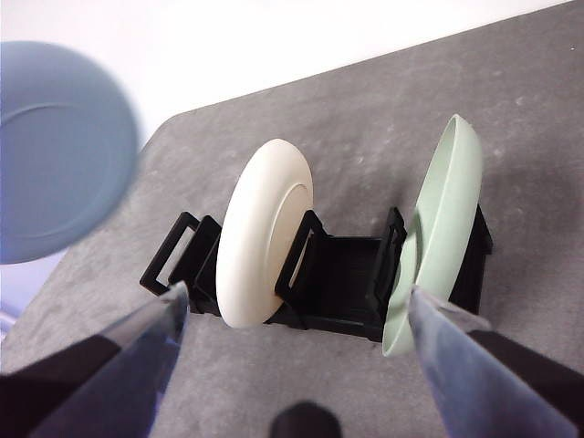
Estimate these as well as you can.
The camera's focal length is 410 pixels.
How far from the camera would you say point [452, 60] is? 62.5 cm.
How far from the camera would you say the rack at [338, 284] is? 47.0 cm.
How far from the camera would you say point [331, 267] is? 48.9 cm.
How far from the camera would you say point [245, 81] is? 90.7 cm.
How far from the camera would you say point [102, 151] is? 27.2 cm.
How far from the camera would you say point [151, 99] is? 105.6 cm.
